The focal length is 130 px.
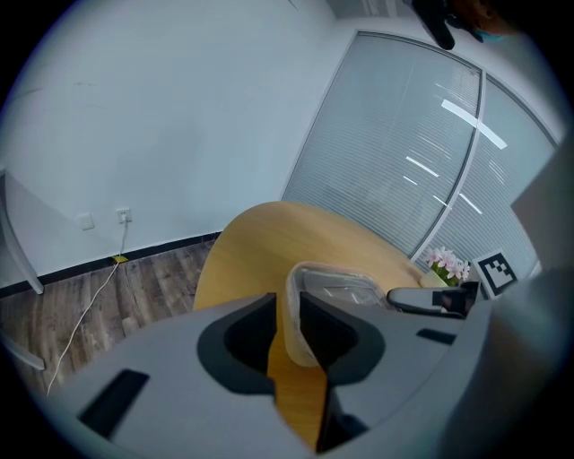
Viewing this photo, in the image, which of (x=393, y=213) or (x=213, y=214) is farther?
(x=213, y=214)

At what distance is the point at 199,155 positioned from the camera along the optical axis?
0.637m

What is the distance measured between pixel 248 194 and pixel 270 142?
44.7cm

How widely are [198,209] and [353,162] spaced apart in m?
1.081

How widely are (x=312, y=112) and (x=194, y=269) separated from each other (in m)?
1.447

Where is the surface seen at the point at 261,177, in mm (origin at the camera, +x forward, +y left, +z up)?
(1045, 215, 411)

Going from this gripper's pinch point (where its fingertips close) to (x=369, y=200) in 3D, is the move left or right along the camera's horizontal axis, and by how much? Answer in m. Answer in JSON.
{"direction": "right", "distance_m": 0.496}

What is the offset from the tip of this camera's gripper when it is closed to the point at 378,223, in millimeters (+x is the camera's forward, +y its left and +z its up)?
(629, -549, 83)

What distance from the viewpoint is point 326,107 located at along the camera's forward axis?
0.754 m

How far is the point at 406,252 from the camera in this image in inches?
25.89

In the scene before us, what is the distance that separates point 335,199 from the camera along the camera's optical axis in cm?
86.7

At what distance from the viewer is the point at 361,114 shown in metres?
0.653

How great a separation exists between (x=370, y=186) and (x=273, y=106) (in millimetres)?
834

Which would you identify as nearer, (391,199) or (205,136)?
(205,136)

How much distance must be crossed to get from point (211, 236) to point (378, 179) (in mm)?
1312

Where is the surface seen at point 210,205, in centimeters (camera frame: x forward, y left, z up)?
(89.1, 56.0, 16.5)

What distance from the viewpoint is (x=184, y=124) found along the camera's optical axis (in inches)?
18.75

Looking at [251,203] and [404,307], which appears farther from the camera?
[251,203]

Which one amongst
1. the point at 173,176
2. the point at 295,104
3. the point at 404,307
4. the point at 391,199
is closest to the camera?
the point at 404,307

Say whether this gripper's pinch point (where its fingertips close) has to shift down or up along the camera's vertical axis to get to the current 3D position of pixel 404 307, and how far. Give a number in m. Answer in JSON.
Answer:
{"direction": "down", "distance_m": 0.052}

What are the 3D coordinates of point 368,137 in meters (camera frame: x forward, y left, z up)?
(0.675, -0.498, 0.567)

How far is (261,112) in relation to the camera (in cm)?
71.7

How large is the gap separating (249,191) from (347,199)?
74.0cm

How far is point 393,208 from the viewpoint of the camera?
67.9 centimetres

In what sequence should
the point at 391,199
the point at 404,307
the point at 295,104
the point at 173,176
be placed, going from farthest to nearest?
the point at 295,104 → the point at 391,199 → the point at 173,176 → the point at 404,307

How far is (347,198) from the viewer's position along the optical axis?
0.824 m

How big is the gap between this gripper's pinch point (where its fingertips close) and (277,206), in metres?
0.338
